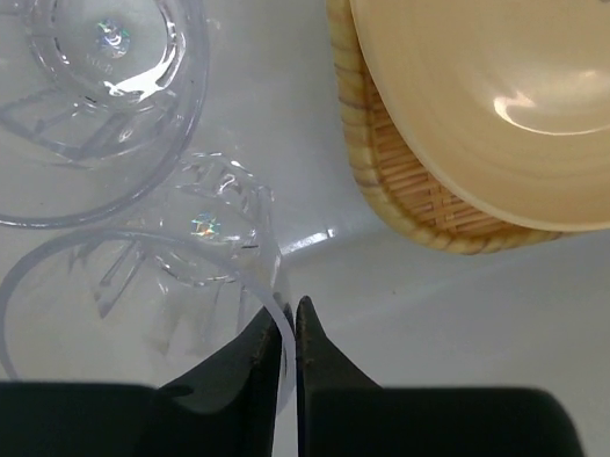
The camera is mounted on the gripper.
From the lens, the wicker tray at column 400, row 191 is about 18.9 cm away.
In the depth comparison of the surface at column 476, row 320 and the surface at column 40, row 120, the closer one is the surface at column 40, row 120.
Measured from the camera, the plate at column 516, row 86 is 17.0 cm away.
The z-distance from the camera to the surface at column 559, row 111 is 17.6 cm.
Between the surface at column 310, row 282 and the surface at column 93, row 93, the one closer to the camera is the surface at column 93, row 93.
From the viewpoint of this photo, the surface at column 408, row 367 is 26.1 cm away.
